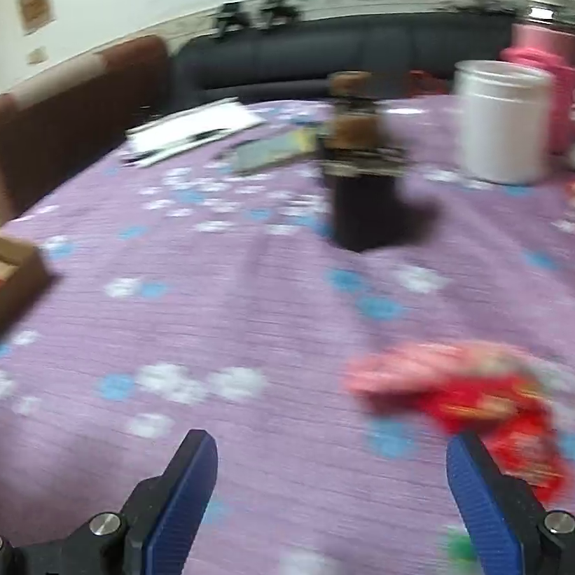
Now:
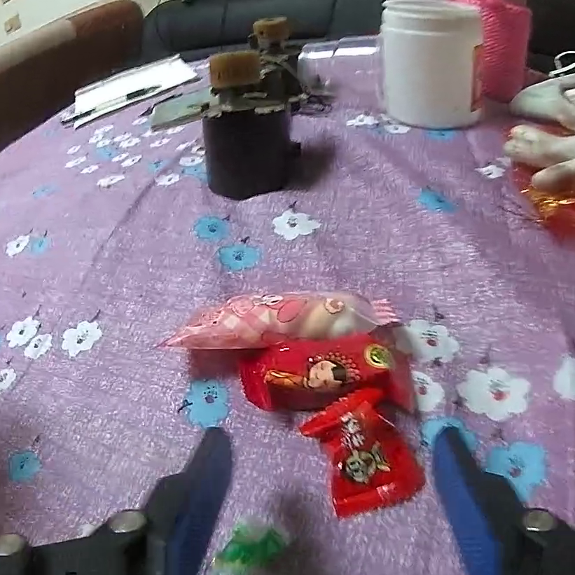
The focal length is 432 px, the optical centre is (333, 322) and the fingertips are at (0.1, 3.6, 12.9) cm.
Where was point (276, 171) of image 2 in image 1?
[391, 227]
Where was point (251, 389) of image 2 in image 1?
[432, 424]
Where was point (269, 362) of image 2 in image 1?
[447, 400]
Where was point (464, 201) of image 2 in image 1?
[554, 256]
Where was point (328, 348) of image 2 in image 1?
[492, 386]
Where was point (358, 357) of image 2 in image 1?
[513, 392]
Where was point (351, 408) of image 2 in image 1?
[518, 431]
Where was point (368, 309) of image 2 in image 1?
[510, 353]
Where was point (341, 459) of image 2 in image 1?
[518, 470]
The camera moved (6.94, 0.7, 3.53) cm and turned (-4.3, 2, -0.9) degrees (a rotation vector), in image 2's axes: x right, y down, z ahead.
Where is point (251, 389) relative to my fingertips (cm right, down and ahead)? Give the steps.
In image 1: (432, 424)
Lens distortion: small
With the camera's turn undone = (432, 424) rotated by (4.3, -2, 0.9) degrees = (414, 391)
Disparity in x = 414 - 251 = 163 px
Pixels from centre = 414 - 333 = 81 px
Depth = (focal length * move right - pixels from centre * move ahead) / disparity = (432 * 6.94 - 81 * 3.53) / 163 = (2998.08 - 285.93) / 163 = 2712.15 / 163 = 16.6 cm
Right of the camera = (x - centre x) * depth / focal length = (251 - 333) * 16.6 / 432 = -3.2 cm
Down from the camera = (y - centre y) * depth / focal length = (389 - 322) * 16.6 / 432 = 2.6 cm
From the fingertips = (right, down, depth) - fingertips = (-3.2, 2.6, 16.6) - (0.1, 3.6, 12.9) = (-3.3, -1.0, 3.7) cm
Is that point where the fingertips would close? no
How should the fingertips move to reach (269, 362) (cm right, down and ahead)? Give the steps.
In image 1: (447, 400)
Lens distortion: small
With the camera's turn undone = (447, 400) rotated by (4.3, -2, 0.9) degrees = (429, 368)
Disparity in x = 429 - 269 = 160 px
Pixels from centre = 429 - 333 = 96 px
Depth = (focal length * move right - pixels from centre * move ahead) / disparity = (432 * 6.94 - 96 * 3.53) / 160 = (2998.08 - 338.88) / 160 = 2659.2 / 160 = 16.6 cm
Right of the camera = (x - centre x) * depth / focal length = (269 - 333) * 16.6 / 432 = -2.5 cm
Down from the camera = (y - centre y) * depth / focal length = (362 - 322) * 16.6 / 432 = 1.5 cm
From the fingertips = (right, down, depth) - fingertips = (-2.5, 1.5, 16.6) - (0.1, 3.6, 12.9) = (-2.6, -2.1, 3.7) cm
Is that point where the fingertips would close? no
